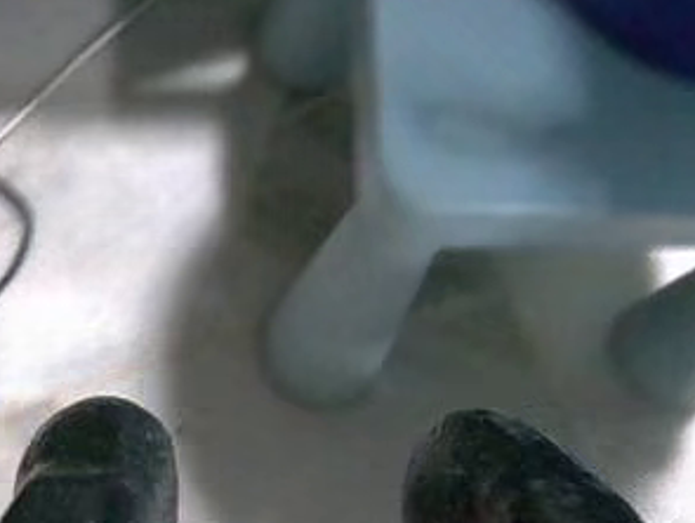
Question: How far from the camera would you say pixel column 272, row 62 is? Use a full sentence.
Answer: Pixel column 272, row 62 sits 81.7 cm from the camera.

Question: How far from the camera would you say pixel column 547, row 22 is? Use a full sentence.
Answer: Pixel column 547, row 22 sits 47.1 cm from the camera.

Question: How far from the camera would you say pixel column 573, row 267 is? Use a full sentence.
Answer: Pixel column 573, row 267 sits 77.8 cm from the camera.

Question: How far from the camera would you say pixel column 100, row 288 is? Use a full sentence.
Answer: Pixel column 100, row 288 sits 69.9 cm from the camera.

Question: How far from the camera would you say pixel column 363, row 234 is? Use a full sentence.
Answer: Pixel column 363, row 234 sits 50.5 cm from the camera.

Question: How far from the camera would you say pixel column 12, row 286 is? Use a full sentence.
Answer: Pixel column 12, row 286 sits 68.9 cm from the camera.

